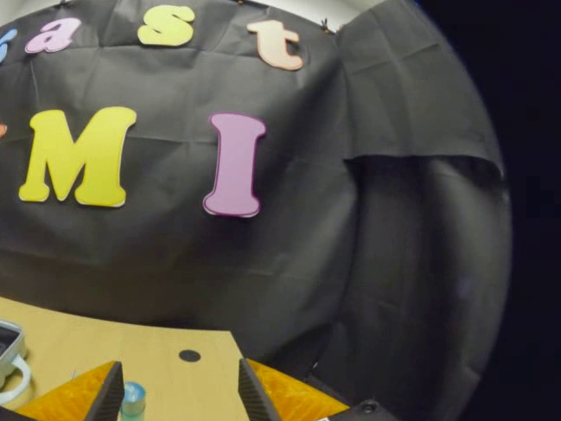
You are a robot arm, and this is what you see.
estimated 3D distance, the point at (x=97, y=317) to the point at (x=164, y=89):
78.8 cm
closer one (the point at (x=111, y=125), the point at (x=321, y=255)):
the point at (x=111, y=125)
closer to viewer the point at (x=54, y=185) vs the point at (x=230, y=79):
the point at (x=54, y=185)
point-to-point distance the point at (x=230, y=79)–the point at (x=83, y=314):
91.4 cm
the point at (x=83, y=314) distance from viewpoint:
61.8 cm
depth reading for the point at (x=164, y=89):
70.7 cm
